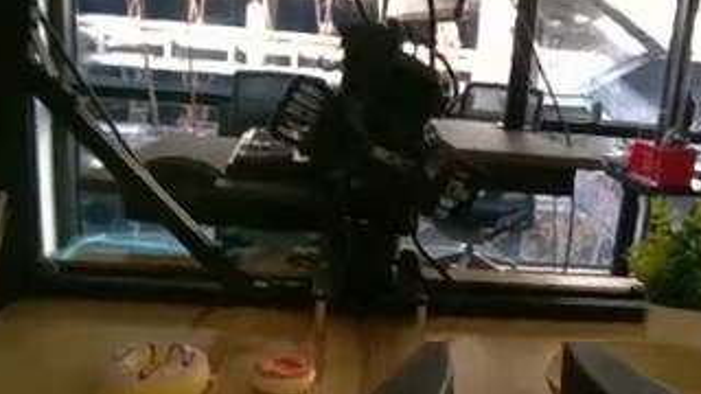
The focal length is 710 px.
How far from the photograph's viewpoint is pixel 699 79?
3.362 m

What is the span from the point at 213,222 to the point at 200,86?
2.560 m

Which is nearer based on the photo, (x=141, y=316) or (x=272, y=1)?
(x=141, y=316)

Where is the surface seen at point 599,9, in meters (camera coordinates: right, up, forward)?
(1.201, 0.904, 3.364)

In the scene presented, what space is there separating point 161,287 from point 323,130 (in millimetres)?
297

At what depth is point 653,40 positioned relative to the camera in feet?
11.022

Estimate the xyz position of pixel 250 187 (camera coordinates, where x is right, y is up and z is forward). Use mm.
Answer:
(-144, 13, 1098)

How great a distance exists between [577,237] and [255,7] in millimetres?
1844

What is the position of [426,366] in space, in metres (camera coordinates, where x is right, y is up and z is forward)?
(0.010, -0.022, 0.093)

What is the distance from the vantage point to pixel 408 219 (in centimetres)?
75.5

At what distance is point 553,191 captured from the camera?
113.8 centimetres

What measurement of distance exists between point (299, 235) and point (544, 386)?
0.561 metres

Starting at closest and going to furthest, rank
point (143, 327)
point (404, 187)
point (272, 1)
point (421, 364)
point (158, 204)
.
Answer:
point (421, 364) → point (404, 187) → point (143, 327) → point (158, 204) → point (272, 1)

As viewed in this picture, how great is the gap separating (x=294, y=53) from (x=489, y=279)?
111.11 inches

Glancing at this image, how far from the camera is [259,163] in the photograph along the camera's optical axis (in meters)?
1.173

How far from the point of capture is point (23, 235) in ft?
2.468

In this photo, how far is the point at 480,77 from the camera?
3.327 metres

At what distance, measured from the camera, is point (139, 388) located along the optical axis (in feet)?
1.739

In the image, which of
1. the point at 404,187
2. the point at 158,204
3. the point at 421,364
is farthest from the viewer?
the point at 158,204

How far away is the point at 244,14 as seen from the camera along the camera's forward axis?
11.463ft

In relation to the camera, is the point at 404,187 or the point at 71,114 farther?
the point at 71,114

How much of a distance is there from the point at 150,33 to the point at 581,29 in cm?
204.2

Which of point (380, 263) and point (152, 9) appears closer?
point (380, 263)
